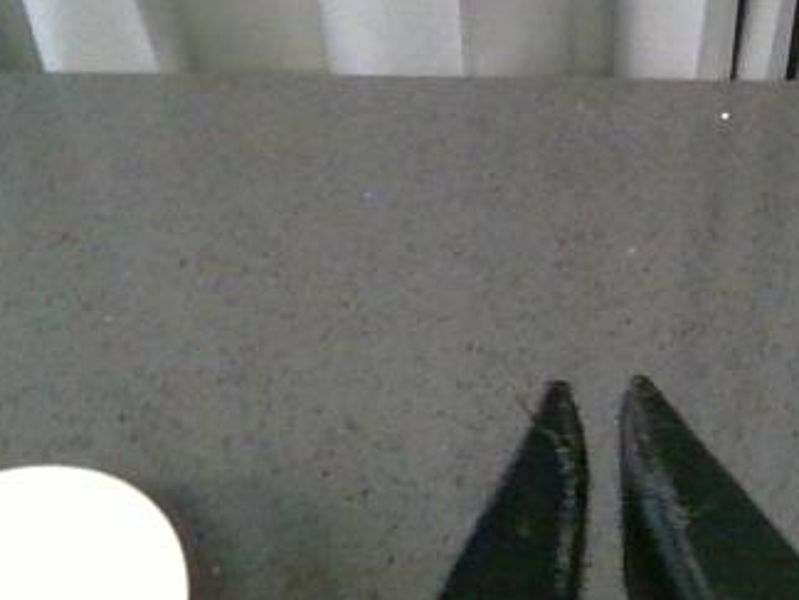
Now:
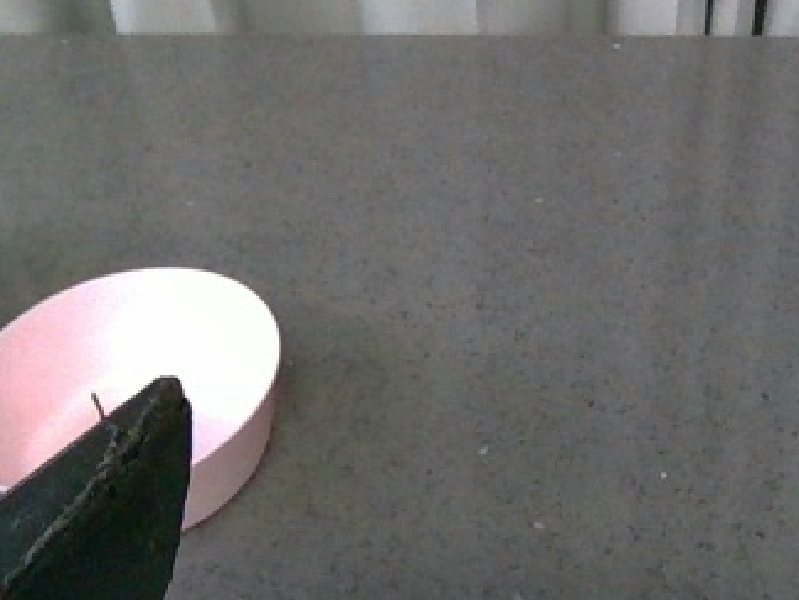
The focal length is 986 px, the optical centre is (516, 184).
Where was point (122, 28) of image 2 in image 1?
[47, 64]
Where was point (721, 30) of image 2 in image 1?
[750, 73]
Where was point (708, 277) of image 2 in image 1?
[745, 439]
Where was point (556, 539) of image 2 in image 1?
out of view
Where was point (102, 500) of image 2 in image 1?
on the gripper
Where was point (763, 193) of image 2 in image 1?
out of view
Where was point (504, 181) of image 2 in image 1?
[492, 289]
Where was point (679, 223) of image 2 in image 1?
[707, 354]
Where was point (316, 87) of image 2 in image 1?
[271, 150]
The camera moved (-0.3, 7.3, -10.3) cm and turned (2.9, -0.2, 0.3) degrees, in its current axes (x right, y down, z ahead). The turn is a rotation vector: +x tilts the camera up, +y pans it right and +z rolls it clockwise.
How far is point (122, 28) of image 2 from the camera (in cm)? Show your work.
Match in image 1: (47, 64)
Lens distortion: small
With the camera's turn undone = (47, 64) rotated by (-2.9, 0.2, -0.3) degrees = (53, 117)
Shift in y = 117 − 28 = 89 px
Pixels from centre = 117 − 184 = -67 px
Depth = (focal length × move down − pixels from centre × move ahead) ÷ shift = (986 × 7.3 − (-67) × (-10.3)) ÷ 89 = (7197.8 − 690.1) ÷ 89 = 6507.7 ÷ 89 = 73.1 cm
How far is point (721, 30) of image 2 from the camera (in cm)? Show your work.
Match in image 1: (750, 73)
Lens distortion: small
With the camera's turn undone = (750, 73) rotated by (-2.9, 0.2, -0.3) degrees = (752, 122)
Shift in y = 122 − 30 = 92 px
Pixels from centre = 122 − 184 = -62 px
Depth = (focal length × move down − pixels from centre × move ahead) ÷ shift = (986 × 7.3 − (-62) × (-10.3)) ÷ 92 = (7197.8 − 638.6) ÷ 92 = 6559.2 ÷ 92 = 71.3 cm
